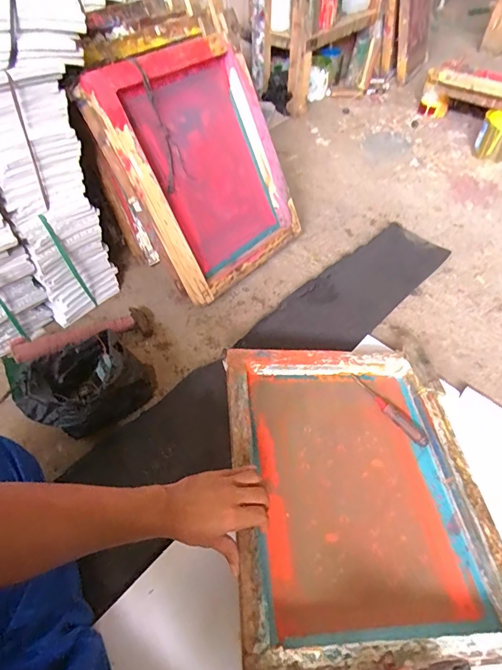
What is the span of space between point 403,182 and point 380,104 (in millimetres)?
508

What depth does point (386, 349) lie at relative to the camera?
2.596 feet

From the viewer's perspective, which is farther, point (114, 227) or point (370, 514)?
point (114, 227)

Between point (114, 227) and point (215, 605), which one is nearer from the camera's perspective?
point (215, 605)

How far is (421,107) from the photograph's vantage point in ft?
4.836

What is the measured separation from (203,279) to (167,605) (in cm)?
58.9

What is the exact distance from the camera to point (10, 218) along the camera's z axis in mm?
706

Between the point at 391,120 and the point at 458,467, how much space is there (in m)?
1.289

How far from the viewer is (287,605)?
518 millimetres

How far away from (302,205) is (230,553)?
0.928m

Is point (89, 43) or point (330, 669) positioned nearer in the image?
point (330, 669)

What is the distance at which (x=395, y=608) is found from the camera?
52.9 centimetres

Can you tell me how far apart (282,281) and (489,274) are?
0.495 meters

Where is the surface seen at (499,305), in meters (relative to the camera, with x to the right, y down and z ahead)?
(0.553, -0.066, 0.908)

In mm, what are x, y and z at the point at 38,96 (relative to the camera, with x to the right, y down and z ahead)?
(-344, -386, 661)

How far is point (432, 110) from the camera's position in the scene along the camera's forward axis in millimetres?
1424

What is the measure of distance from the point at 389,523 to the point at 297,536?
0.139 m

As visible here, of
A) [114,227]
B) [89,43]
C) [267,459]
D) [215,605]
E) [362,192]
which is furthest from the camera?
[362,192]

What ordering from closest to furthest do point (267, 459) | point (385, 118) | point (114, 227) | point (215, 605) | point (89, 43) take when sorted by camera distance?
point (215, 605) < point (267, 459) < point (89, 43) < point (114, 227) < point (385, 118)

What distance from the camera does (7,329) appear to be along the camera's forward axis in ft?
2.614

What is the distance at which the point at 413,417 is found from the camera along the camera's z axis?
72.4cm

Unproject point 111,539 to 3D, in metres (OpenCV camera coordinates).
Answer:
(-0.148, 0.217, 0.433)

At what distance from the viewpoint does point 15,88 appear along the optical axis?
2.041 feet
